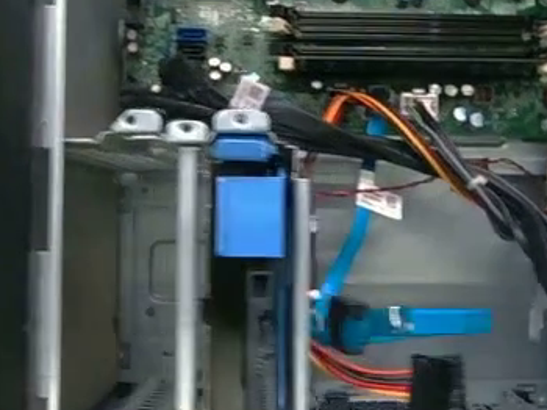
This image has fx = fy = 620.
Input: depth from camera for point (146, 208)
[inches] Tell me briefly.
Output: In this image, the depth of point (146, 208) is roughly 14.1 in.
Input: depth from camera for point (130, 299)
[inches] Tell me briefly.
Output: In this image, the depth of point (130, 299) is roughly 14.1 in.
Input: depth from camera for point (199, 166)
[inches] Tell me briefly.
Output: In this image, the depth of point (199, 166) is roughly 8.4 in.
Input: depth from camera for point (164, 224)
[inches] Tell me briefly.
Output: In this image, the depth of point (164, 224) is roughly 14.1 in.
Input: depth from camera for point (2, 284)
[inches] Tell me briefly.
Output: In this image, the depth of point (2, 284) is roughly 7.4 in.
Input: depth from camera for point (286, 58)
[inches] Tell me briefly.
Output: In this image, the depth of point (286, 58) is roughly 12.7 in.
